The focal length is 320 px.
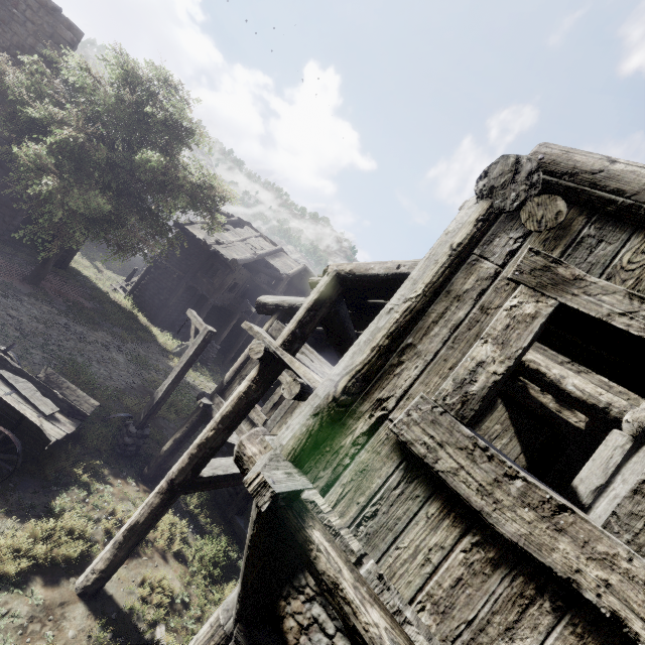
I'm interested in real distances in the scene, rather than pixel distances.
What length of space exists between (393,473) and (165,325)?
23857 mm

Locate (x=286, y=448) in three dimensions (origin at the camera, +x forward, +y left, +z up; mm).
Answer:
(2271, 252, -891)

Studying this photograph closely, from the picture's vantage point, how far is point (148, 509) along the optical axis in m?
5.47

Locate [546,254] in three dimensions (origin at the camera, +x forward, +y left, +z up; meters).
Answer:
(1.97, -1.37, 0.42)

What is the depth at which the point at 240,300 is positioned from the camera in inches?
1001

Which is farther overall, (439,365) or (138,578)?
(138,578)

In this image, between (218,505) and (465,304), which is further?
(218,505)

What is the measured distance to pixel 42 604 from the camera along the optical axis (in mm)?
5074

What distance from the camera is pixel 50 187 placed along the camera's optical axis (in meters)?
9.50

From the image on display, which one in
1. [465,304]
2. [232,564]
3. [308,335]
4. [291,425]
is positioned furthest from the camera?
[232,564]

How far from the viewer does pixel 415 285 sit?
230 cm

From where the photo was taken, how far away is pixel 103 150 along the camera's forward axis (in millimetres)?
11242

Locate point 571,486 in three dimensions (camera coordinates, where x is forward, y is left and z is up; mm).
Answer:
(5020, -3882, -2549)

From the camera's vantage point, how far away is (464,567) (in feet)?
5.56

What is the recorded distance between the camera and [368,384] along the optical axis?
225 cm

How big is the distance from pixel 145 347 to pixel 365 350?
58.7 feet

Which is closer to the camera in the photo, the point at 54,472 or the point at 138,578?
the point at 138,578

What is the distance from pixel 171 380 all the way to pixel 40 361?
4.99 m

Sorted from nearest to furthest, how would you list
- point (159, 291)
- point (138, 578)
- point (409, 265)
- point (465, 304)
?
1. point (465, 304)
2. point (409, 265)
3. point (138, 578)
4. point (159, 291)

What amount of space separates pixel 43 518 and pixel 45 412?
2306mm

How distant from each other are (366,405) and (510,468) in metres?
0.88

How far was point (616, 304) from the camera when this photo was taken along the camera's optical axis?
5.79ft

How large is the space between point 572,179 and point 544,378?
4669mm
